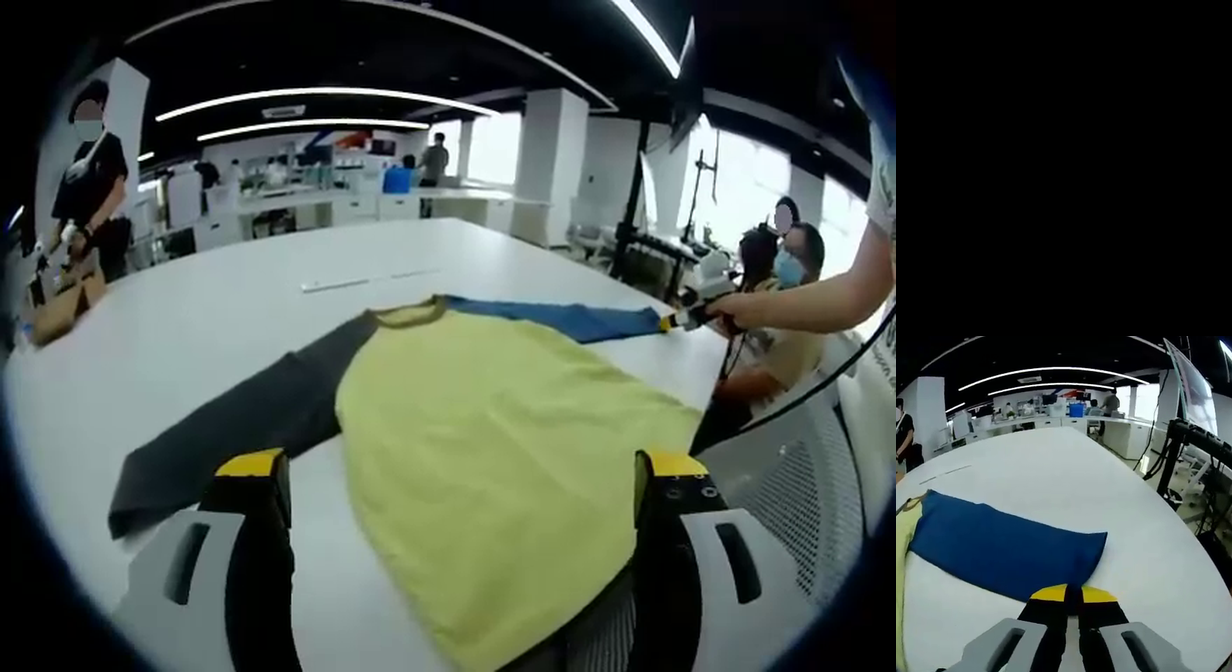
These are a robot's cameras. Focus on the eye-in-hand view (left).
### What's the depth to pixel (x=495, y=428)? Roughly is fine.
approx. 28 cm

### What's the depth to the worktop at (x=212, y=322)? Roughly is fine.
approx. 38 cm

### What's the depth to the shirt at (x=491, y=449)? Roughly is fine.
approx. 25 cm

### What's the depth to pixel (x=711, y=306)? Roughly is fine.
approx. 36 cm

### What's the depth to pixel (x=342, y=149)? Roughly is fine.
approx. 488 cm

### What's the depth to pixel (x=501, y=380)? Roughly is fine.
approx. 34 cm

